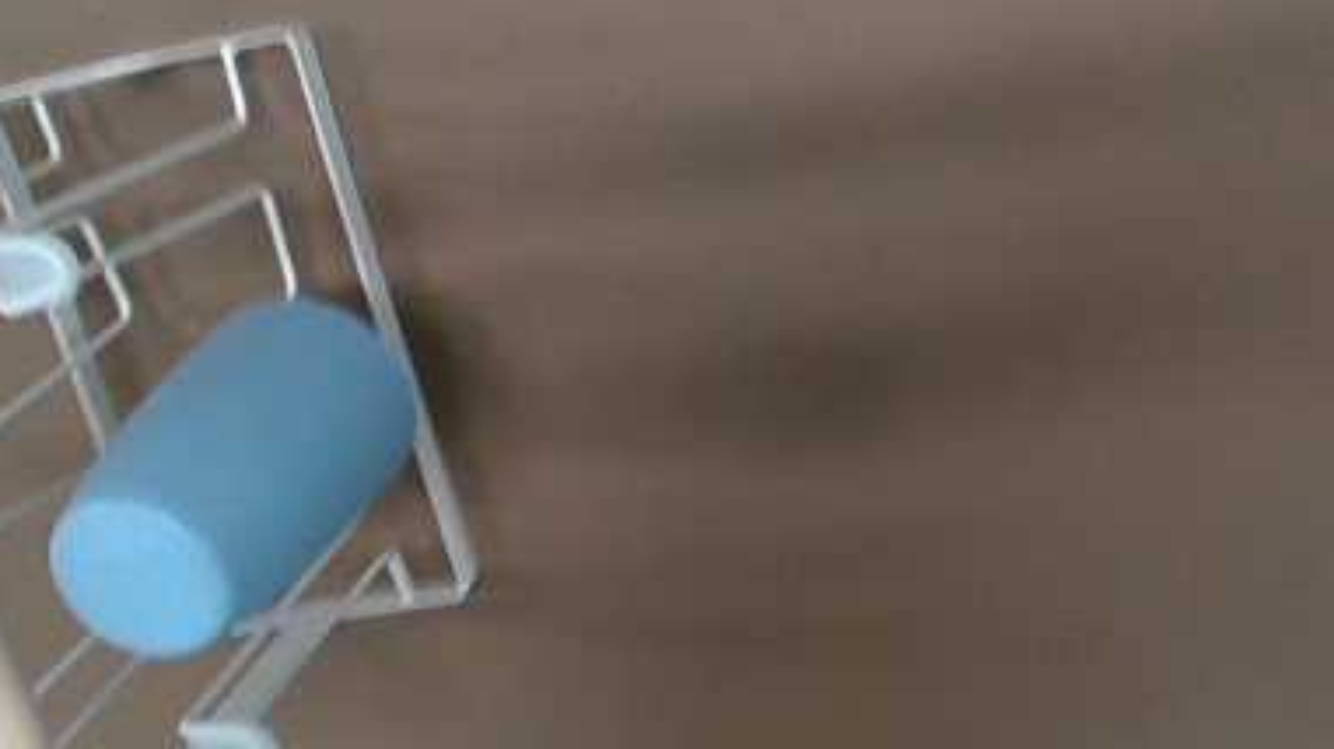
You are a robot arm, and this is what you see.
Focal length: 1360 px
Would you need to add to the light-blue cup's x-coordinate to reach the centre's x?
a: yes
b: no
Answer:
a
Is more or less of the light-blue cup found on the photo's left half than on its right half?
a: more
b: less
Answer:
a
